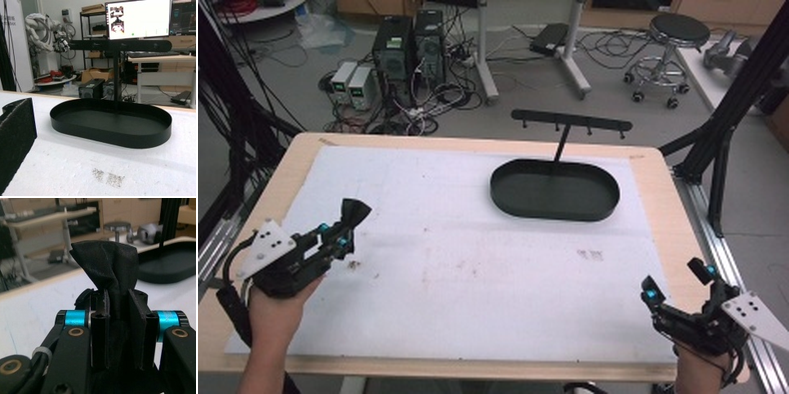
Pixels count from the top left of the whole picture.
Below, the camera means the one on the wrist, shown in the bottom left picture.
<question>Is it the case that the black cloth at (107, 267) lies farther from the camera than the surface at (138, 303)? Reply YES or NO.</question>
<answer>YES</answer>
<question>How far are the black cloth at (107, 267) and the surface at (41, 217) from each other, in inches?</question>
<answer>~60.5 in</answer>
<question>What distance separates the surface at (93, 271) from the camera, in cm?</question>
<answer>~11.3 cm</answer>
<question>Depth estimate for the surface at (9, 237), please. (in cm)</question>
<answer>~240.8 cm</answer>
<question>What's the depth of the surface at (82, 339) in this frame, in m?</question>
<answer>~0.067 m</answer>
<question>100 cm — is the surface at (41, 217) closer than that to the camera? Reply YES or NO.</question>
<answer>NO</answer>
